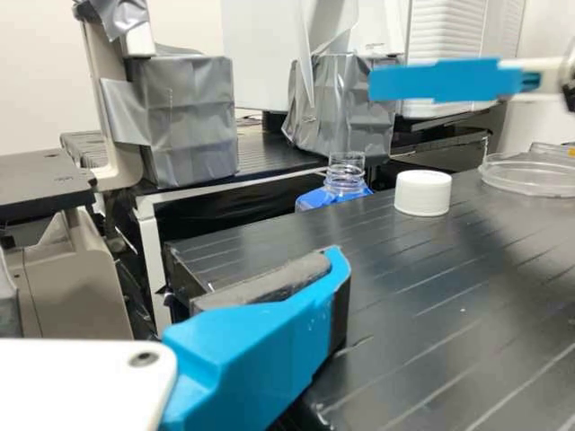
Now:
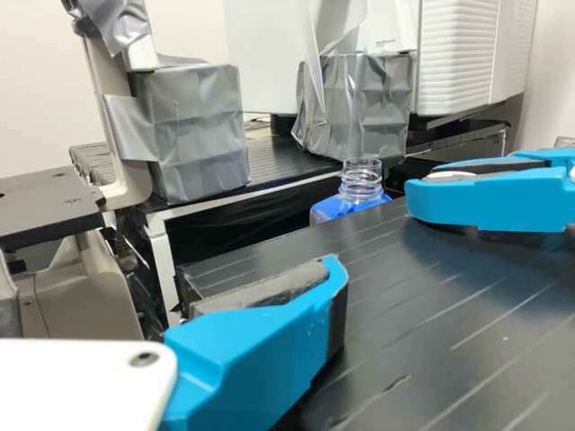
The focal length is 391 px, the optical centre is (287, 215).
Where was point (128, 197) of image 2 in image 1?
[119, 179]
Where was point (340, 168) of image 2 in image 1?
[327, 163]
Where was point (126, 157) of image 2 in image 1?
[119, 140]
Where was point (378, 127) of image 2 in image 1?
[365, 126]
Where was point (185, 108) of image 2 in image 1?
[179, 95]
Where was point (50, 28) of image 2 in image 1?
[47, 15]
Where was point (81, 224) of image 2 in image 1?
[73, 200]
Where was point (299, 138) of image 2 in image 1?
[289, 134]
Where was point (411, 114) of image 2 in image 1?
[397, 116]
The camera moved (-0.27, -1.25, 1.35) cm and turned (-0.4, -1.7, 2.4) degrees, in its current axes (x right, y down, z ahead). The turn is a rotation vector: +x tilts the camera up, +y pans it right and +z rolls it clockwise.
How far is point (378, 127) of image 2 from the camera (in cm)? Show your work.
Same point in image 1: (365, 126)
Lens distortion: small
With the camera's turn undone = (365, 126) rotated by (0.4, 1.7, -2.4) degrees = (373, 119)
Parallax in y = 119 - 127 = -8 px, too small to triangulate
Estimated depth ≈ 42.8 cm
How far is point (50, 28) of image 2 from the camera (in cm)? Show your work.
Same point in image 1: (47, 15)
Lens distortion: small
With the camera's turn undone = (47, 15) rotated by (0.4, 1.7, -2.4) degrees = (54, 25)
Parallax in x = 54 - 50 = 4 px, too small to triangulate
Estimated depth ≈ 83.6 cm
